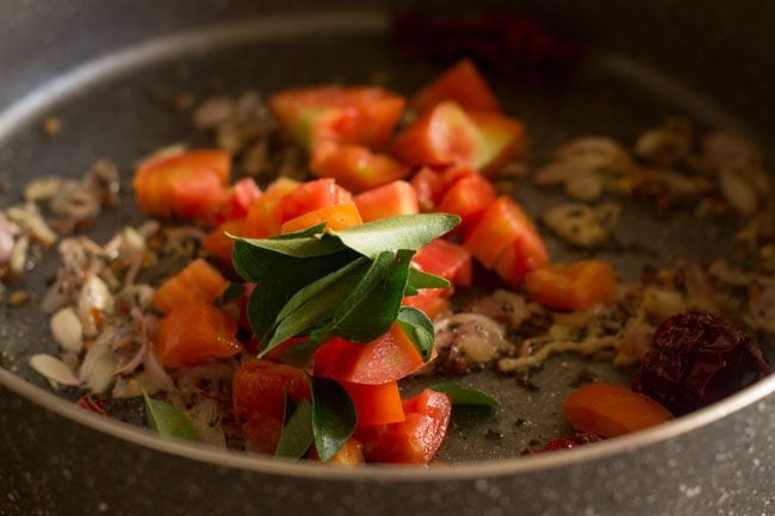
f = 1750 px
If you measured straight from the curry leaf sprig at (340,283) to the dried red chili at (699,361) with a ruler, what would you get?
101mm
Quick one: depth of the dried red chili at (699,361)?
466mm
nearer the camera? the curry leaf at (396,232) or the tomato piece at (338,114)
The curry leaf
The curry leaf sprig at (340,283) is less than 1000mm from camera, true?
Yes
distance from camera to the surface at (202,43)?
620mm
Depth reading at the surface at (79,385)?
487mm
